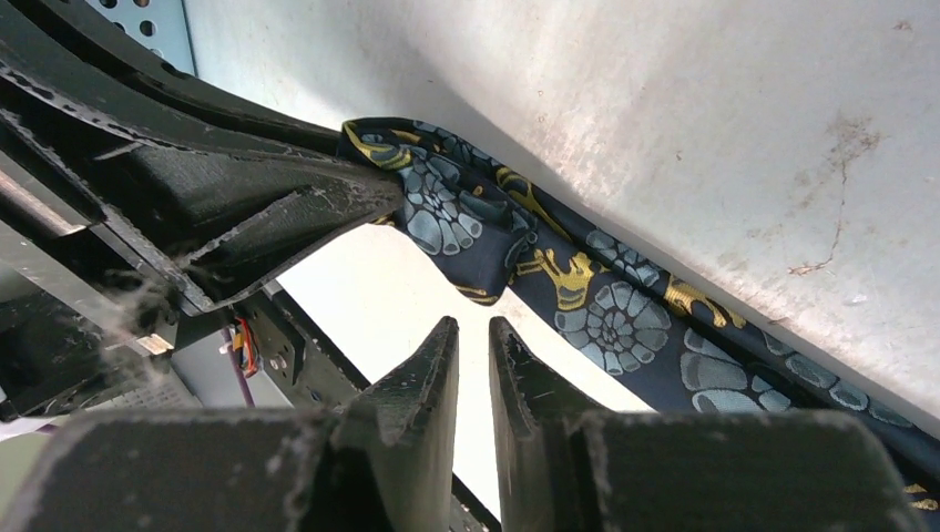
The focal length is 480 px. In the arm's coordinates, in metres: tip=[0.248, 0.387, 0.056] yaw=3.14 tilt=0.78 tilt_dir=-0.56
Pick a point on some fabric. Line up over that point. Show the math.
Fabric: pixel (693, 359)
Where the gripper would land: (533, 281)
Gap right in the image: about 0.058 m
Gap up in the image: about -0.009 m
Image right, in the arm's axes = (cos(yaw), sin(yaw)) = (cos(3.14), sin(3.14)) = (-1.000, 0.002)
Image up, in the arm's axes = (-sin(yaw), cos(yaw)) = (-0.002, -1.000)
Move = gap right * image right + gap up * image up = 0.058 * (-1.000, 0.002) + (-0.009) * (-0.002, -1.000) = (-0.058, 0.009) m
Goal = tip + move = (0.248, 0.387) + (-0.058, 0.009) = (0.190, 0.396) m
Distance to move = sqrt((-0.058)^2 + 0.009^2) = 0.059 m
Already lined up (within 0.02 m)? 0.059 >= 0.02, so no
